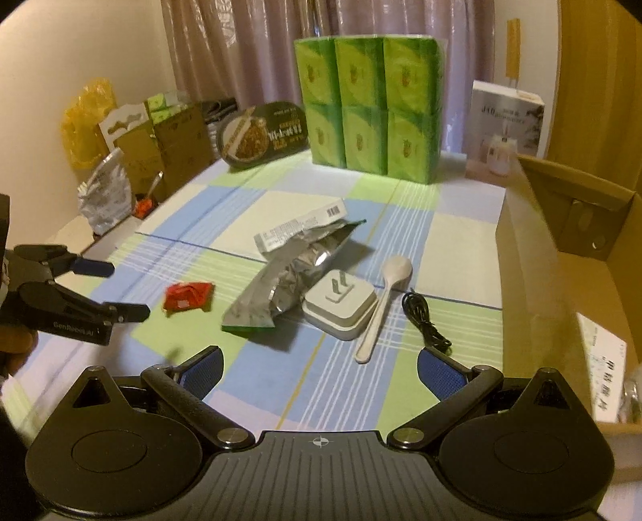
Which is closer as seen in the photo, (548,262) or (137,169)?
(548,262)

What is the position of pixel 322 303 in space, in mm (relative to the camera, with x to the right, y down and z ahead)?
(2, 24, 288)

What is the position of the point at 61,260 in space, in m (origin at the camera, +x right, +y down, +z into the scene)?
(-0.259, -0.018, 0.218)

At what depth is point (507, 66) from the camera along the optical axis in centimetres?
65.6

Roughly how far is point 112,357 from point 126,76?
1787 mm

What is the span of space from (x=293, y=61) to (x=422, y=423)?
1.610 metres

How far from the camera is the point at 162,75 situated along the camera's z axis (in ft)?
4.614

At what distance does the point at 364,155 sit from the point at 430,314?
34.4 centimetres

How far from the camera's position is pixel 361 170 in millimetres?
541

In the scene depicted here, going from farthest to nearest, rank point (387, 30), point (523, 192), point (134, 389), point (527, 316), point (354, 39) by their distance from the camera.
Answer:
point (387, 30), point (354, 39), point (523, 192), point (527, 316), point (134, 389)

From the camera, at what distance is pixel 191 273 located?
14.91 inches

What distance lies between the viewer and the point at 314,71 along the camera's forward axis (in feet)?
1.443

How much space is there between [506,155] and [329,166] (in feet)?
1.135

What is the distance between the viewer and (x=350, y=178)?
0.528 metres

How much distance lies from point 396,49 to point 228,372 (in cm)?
48.8

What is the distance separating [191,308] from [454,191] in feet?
1.479

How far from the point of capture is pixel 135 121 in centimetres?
117.3

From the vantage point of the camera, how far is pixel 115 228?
84.9 cm

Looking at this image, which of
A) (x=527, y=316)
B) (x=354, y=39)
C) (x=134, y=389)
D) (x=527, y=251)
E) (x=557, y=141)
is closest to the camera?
(x=134, y=389)

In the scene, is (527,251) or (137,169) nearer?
(527,251)

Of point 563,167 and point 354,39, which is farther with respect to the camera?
point 354,39

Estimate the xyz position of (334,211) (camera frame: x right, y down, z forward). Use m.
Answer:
(0.019, -0.089, 0.393)

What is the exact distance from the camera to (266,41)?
1.160 m
